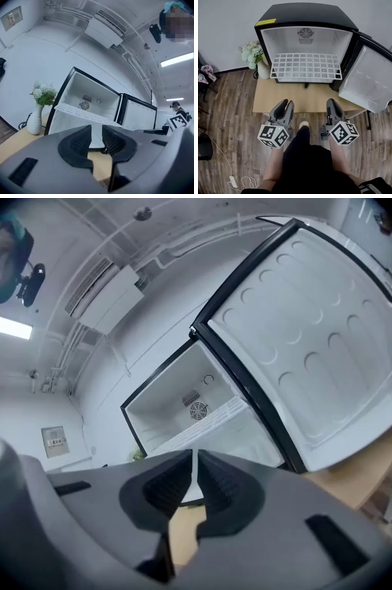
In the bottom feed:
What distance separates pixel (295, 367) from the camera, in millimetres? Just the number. 164
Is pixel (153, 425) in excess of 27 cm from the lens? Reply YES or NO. YES.
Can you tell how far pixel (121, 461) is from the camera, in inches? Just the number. 56.3
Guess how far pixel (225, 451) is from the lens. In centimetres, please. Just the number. 47.2
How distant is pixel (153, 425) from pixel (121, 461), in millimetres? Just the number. 1628
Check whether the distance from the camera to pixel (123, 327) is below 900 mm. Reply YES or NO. NO.
